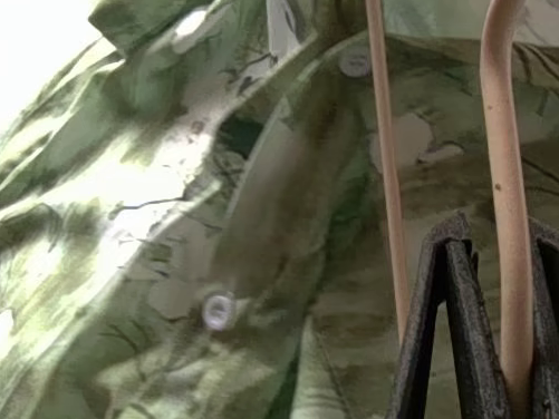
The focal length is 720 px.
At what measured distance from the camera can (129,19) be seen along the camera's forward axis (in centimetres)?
38.5

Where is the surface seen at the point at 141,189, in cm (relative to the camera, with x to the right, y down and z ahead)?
(-6.2, -0.8, 35.8)

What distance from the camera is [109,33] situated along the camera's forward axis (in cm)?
39.1

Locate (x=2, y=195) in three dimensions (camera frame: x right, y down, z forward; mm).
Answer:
(-150, -6, 441)

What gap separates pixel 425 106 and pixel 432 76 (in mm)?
11

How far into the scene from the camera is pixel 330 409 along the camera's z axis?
0.25m

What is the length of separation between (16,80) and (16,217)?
13.2 cm

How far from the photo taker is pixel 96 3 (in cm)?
38.9

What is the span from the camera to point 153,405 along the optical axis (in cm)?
29.0

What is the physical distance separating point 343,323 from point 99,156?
0.20m

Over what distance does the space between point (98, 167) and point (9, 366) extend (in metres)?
0.11

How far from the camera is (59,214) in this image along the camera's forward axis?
0.40 metres

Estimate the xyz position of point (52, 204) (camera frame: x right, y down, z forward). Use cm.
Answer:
(-11.2, -0.1, 40.0)

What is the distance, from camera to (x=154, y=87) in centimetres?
39.4

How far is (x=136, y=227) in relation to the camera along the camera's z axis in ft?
1.12

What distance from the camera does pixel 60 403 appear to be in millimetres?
318
